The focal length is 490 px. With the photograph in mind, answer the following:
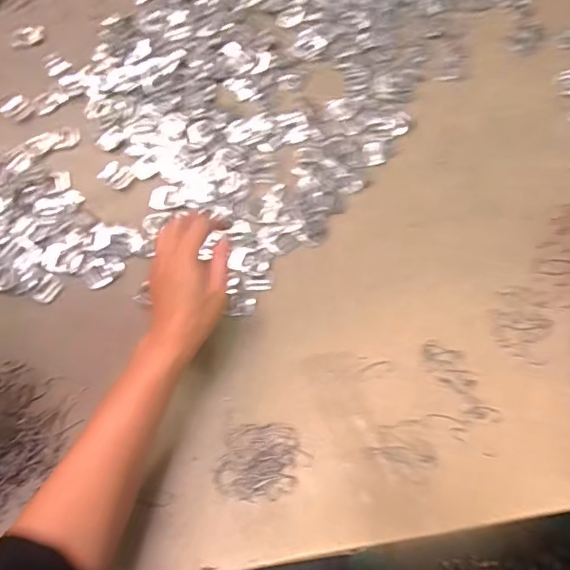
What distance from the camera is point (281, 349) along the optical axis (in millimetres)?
500

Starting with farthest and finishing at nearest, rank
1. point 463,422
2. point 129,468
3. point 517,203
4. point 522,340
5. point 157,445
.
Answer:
1. point 517,203
2. point 522,340
3. point 463,422
4. point 157,445
5. point 129,468

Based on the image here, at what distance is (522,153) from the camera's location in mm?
635

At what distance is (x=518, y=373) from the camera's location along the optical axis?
19.75 inches

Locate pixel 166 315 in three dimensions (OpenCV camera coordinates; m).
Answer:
(-0.099, 0.027, 0.397)

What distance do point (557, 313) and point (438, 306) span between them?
0.116m

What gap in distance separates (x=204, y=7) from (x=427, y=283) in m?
0.505

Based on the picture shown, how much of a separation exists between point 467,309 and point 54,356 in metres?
0.430

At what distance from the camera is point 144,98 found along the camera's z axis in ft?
2.109

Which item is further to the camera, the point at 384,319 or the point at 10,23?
the point at 10,23

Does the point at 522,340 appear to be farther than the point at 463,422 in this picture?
Yes

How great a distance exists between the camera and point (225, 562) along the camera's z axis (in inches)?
15.56

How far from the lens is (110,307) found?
1.641 ft

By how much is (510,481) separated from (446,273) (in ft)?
0.718

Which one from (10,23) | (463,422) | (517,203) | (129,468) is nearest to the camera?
(129,468)

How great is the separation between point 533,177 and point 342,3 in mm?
353

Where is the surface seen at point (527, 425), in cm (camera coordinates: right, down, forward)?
(22.4, 13.7, 47.7)

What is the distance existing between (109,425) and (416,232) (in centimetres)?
39.2

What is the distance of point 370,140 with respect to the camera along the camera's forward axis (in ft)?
2.076

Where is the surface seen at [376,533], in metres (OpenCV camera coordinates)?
(0.079, 0.221, 0.419)

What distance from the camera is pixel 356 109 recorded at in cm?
65.4

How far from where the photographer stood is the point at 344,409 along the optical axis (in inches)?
18.47

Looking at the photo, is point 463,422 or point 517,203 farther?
point 517,203
